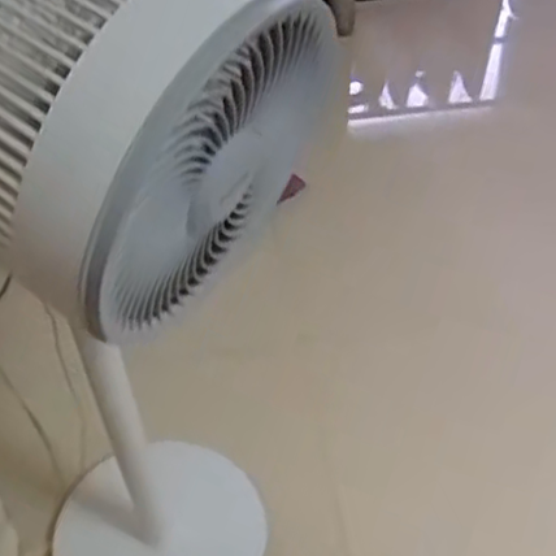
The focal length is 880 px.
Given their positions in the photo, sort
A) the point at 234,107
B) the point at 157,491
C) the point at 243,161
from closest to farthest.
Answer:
the point at 234,107
the point at 243,161
the point at 157,491

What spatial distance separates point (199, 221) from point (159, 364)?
979 mm

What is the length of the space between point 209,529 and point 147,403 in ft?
1.04

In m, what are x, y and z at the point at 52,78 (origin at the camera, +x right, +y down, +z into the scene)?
(-0.149, -0.132, 0.579)

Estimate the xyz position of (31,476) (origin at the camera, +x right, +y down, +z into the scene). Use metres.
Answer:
(-0.392, 0.316, 1.395)

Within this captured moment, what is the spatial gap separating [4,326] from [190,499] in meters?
0.42

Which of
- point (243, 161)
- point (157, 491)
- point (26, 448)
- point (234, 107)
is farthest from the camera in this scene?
point (26, 448)

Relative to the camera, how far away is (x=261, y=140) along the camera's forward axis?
56.6 cm

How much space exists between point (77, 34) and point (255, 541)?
0.91 m

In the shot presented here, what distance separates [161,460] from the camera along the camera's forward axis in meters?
1.28

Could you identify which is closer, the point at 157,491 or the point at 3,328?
the point at 157,491

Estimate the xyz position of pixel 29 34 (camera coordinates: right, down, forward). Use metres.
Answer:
(-0.168, -0.165, 0.591)

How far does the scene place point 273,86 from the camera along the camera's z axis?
0.55 meters

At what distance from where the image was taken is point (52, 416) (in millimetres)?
1436

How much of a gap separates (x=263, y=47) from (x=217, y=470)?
3.074 feet

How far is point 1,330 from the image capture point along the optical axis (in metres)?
1.42

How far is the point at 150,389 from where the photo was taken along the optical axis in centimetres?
149.7

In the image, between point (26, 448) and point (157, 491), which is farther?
point (26, 448)

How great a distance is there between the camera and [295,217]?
5.691 ft

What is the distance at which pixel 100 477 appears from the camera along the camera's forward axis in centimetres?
126.7

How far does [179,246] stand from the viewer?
0.56m

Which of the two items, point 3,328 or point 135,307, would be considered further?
point 3,328

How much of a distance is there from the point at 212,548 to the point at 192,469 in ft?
0.39
